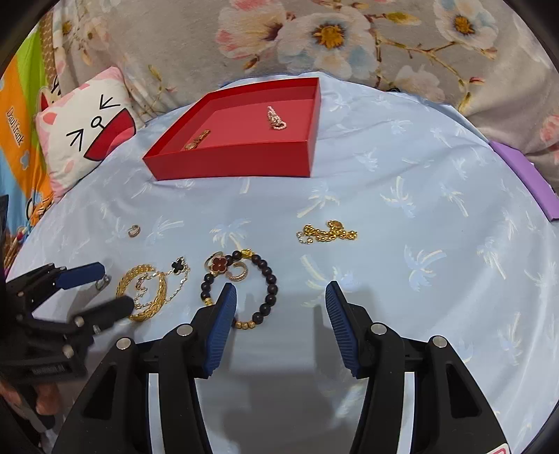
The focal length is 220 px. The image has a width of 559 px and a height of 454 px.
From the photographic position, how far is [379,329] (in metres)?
0.07

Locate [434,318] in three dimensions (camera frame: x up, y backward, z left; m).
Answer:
(-0.062, -0.122, -0.113)

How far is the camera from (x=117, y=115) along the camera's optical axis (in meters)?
0.42

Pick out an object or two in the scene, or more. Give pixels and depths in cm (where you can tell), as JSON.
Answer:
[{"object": "small gold ear cuff", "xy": [133, 230], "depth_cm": 22.5}, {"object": "gold chain", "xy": [326, 235]}, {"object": "dark bead bracelet", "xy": [269, 279]}, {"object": "gold bangle", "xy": [159, 293]}, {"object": "red box", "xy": [230, 162], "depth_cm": 24.3}, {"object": "cat-face cushion", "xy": [85, 126]}]

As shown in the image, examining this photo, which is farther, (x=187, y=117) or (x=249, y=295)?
(x=187, y=117)

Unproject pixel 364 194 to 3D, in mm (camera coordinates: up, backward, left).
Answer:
(42, -213, -88)

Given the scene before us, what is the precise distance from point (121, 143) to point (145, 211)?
0.42 metres

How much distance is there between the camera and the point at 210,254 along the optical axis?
0.19 m

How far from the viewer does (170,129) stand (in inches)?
11.98

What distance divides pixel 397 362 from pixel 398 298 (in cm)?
9.6

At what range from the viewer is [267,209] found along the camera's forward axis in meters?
0.22

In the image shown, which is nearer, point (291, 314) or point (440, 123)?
point (291, 314)

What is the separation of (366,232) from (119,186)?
41.1cm

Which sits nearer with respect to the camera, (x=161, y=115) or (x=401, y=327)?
(x=401, y=327)

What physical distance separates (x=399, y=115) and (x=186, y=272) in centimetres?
39.3

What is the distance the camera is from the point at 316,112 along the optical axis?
0.890ft

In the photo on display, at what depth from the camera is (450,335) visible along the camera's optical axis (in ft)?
0.36

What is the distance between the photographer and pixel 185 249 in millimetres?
196
